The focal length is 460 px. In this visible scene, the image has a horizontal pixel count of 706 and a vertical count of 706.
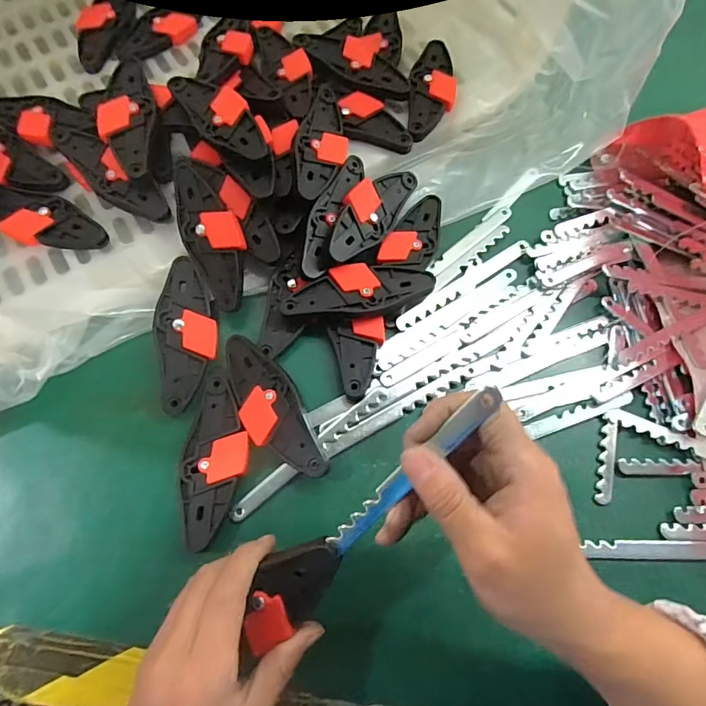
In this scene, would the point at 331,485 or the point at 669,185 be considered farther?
the point at 669,185

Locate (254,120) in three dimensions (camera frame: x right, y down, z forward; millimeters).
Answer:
(-82, -194, 384)

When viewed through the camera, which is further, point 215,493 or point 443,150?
point 443,150

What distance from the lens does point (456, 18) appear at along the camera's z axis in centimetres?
46.5

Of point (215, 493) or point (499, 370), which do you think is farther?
point (499, 370)

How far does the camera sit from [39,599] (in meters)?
0.322

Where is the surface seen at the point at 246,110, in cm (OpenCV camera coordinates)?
(-8.9, -20.3, 38.5)

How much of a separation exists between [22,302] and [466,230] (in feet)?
1.258

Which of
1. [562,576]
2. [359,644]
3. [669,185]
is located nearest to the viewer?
[562,576]

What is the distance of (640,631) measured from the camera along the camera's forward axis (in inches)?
8.91

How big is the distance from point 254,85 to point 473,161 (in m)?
0.218

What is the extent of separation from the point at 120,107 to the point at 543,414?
17.22 inches

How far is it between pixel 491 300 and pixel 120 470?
330 millimetres

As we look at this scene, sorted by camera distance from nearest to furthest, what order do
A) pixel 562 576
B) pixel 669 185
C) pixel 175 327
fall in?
pixel 562 576 → pixel 175 327 → pixel 669 185

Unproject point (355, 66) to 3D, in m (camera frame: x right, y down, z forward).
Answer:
(0.002, -0.273, 0.440)

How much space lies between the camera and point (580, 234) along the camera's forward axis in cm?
41.9

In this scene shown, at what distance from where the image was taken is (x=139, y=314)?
1.259 ft

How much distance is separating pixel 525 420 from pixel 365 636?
7.82 inches

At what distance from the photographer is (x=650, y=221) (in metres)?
0.411

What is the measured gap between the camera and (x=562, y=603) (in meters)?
0.210

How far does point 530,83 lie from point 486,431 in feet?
1.264

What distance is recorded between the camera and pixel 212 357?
37.1 centimetres

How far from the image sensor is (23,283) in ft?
1.247
